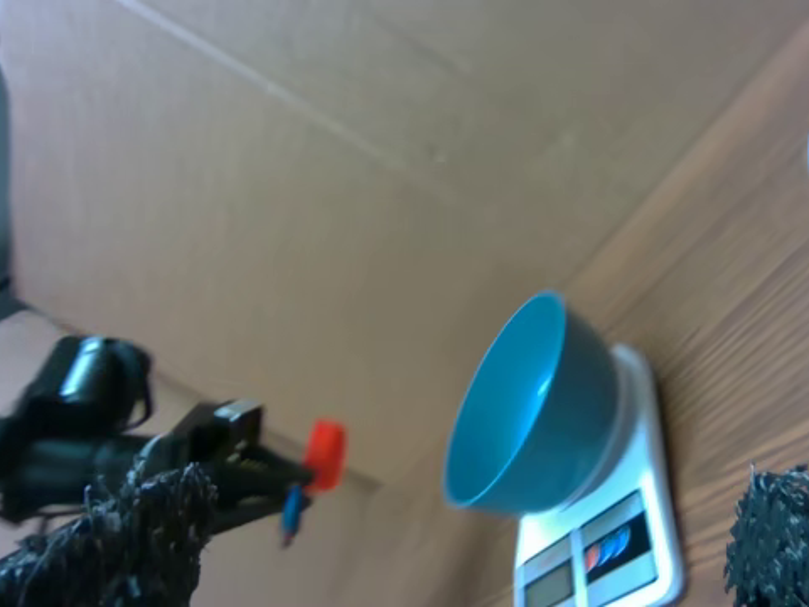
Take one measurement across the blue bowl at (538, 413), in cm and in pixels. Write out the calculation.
True size ~ 13.7 cm
Edge pixels: (505, 513), (571, 313)
Size in pixels = sqrt((571 - 505)**2 + (513 - 313)**2) = 211 px
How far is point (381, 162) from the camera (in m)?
0.655
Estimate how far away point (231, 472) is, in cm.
39.7
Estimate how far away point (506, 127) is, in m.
0.598
